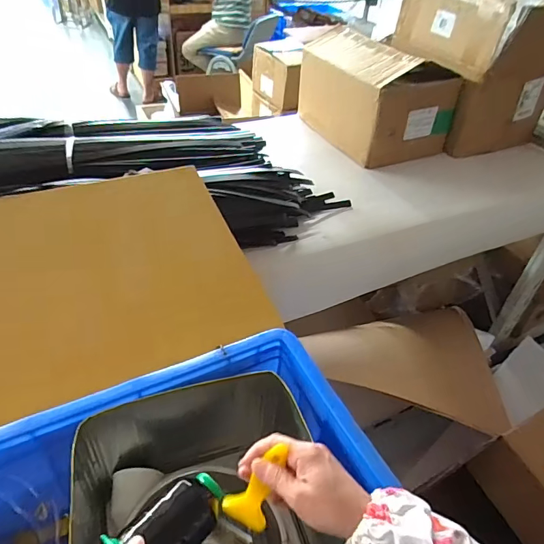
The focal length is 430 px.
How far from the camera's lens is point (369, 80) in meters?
0.96

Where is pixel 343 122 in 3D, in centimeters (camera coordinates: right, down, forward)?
(17.9, -37.4, 107.8)

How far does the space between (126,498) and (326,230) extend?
1.846 ft

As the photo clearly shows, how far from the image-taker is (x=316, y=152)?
1.14m

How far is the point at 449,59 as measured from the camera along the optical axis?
3.483 feet

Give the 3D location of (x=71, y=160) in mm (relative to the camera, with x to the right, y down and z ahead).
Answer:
(-371, -206, 796)

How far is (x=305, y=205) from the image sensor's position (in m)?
0.89

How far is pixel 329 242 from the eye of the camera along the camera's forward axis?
2.758 feet

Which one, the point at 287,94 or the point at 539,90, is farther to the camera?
the point at 287,94

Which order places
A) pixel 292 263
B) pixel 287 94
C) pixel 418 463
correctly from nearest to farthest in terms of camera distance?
pixel 292 263, pixel 418 463, pixel 287 94

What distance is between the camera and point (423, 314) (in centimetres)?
148.2

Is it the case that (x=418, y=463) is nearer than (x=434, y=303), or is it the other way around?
(x=418, y=463)

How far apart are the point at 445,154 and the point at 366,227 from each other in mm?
420

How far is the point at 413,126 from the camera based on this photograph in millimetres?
1035

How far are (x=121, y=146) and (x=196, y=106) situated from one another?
79.9 cm

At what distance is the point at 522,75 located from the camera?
1010 millimetres

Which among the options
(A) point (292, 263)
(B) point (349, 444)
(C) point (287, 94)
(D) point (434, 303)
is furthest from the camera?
(C) point (287, 94)

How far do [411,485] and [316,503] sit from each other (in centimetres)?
105.9

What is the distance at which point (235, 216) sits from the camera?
989 millimetres

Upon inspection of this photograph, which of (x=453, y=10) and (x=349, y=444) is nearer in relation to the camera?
(x=349, y=444)

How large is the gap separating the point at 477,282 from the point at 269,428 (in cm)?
116.3

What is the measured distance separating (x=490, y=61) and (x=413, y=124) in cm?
20.2

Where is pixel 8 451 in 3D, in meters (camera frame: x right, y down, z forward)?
(-0.276, 0.188, 0.451)
